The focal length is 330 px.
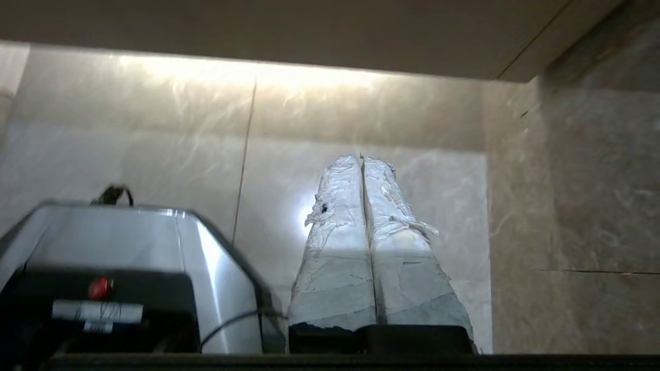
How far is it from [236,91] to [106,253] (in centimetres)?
46.9

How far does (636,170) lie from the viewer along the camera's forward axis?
0.390 m

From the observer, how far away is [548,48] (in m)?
0.495

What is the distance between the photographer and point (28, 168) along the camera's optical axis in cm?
72.2

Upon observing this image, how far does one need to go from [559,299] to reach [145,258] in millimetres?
628

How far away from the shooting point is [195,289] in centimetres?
47.6

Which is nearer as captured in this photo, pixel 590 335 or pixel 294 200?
pixel 590 335

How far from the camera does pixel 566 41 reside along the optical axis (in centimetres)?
47.8

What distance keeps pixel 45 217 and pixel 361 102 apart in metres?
0.638

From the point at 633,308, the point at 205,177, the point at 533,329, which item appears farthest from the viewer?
the point at 205,177

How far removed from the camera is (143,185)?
2.399ft

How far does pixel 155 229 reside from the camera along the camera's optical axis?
48.3 cm

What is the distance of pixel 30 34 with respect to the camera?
545 mm

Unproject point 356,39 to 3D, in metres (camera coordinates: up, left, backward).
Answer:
(0.225, -0.037, -0.512)

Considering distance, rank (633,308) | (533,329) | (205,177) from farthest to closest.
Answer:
(205,177) > (533,329) > (633,308)

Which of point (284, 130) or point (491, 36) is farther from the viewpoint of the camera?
point (284, 130)

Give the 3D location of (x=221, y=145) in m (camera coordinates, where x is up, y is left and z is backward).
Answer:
(0.091, 0.256, -0.762)

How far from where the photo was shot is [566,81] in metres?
0.515

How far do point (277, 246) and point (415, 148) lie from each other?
1.268 ft

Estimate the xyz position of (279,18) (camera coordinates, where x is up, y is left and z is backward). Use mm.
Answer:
(240, 76, -476)

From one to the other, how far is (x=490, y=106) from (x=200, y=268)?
0.706 m

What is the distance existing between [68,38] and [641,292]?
89.6cm
